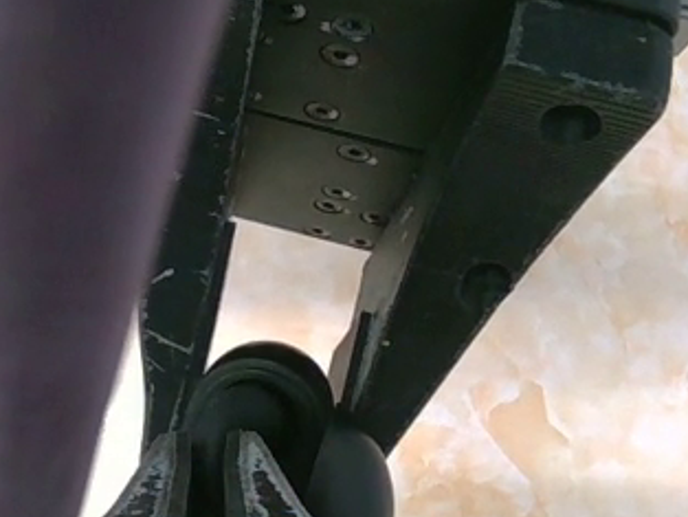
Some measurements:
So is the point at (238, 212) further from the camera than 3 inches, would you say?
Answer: yes
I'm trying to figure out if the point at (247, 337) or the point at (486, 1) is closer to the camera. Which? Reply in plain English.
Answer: The point at (486, 1).
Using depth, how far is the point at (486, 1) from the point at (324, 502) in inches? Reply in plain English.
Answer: Looks like 2.9 inches.
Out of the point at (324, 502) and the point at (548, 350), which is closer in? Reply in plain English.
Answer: The point at (324, 502) is closer.
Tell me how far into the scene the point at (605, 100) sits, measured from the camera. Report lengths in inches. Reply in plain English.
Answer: It's roughly 4.9 inches from the lens.
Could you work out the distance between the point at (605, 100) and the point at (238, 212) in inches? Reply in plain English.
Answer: About 3.8 inches apart.
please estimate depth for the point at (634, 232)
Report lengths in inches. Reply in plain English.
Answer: It's about 17.7 inches away.
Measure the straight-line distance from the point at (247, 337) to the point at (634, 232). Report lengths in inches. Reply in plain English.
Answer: Best guess: 7.2 inches.
